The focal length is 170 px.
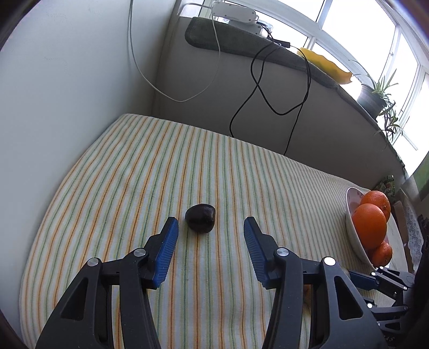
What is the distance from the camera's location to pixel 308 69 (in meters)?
0.301

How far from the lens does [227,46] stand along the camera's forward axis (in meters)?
0.288

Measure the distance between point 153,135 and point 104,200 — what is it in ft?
0.359

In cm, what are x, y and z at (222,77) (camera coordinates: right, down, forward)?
(2.6, -24.6, 34.6)

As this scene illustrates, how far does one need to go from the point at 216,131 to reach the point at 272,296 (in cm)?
42.3

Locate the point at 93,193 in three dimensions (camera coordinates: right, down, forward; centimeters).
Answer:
(-10.9, 1.4, 12.4)

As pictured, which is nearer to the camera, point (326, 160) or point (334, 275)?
point (334, 275)

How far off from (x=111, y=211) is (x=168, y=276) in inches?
2.82

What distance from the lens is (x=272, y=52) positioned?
284 millimetres

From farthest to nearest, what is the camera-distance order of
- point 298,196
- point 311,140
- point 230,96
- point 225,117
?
point 311,140 → point 225,117 → point 230,96 → point 298,196

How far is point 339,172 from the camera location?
0.550m

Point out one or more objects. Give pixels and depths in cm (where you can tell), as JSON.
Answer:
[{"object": "small dark fruit", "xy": [201, 220], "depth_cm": 12.8}, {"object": "power strip", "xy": [233, 12]}, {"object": "potted plant", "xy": [373, 98]}, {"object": "striped cloth", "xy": [160, 166], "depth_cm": 17.0}]

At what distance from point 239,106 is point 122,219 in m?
0.389

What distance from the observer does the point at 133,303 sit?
4.3cm

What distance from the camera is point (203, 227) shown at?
0.129 m

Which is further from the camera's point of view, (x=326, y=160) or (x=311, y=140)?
(x=326, y=160)

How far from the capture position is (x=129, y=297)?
4.6cm

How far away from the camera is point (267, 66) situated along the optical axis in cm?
31.4
